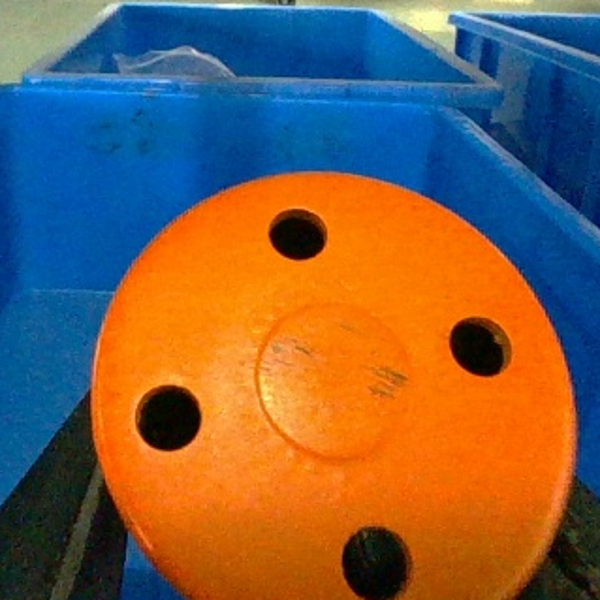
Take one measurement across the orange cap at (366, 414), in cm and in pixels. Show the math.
Physical size ≈ 4.3 cm
Edge pixels: (93, 414), (574, 414)
Apparent size = 574 − 93 = 481 px
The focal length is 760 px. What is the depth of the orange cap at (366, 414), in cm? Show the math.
Distance from the camera = focal length × physical size ÷ apparent size = 760 × 4.3 ÷ 481 = 6.8 cm
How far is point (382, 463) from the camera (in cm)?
6.4
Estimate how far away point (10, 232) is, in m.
0.531
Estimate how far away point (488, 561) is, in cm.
6.4
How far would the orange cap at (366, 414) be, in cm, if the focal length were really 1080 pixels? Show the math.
Distance from the camera = focal length × physical size ÷ apparent size = 1080 × 4.3 ÷ 481 = 9.7 cm
